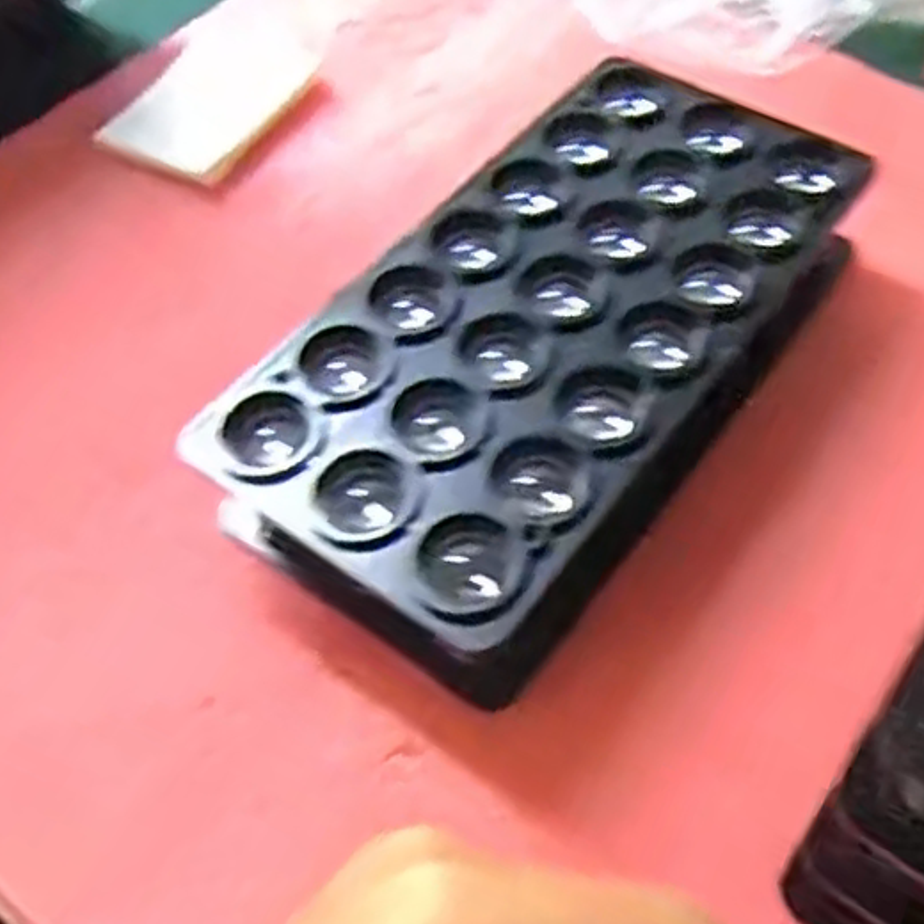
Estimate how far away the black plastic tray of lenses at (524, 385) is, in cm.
29.7
